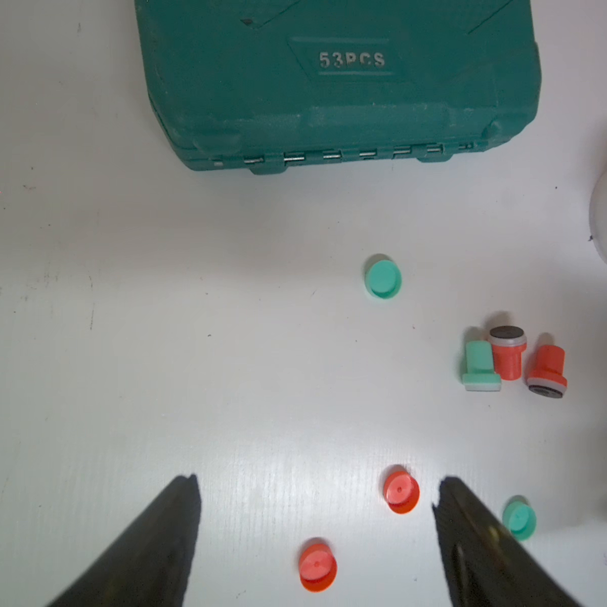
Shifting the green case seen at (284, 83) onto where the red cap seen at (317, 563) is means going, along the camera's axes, 0.018 m right, 0.282 m down and 0.054 m forward.
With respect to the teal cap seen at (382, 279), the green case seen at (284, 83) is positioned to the left in the frame.
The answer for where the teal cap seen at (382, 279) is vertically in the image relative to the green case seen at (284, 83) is down.
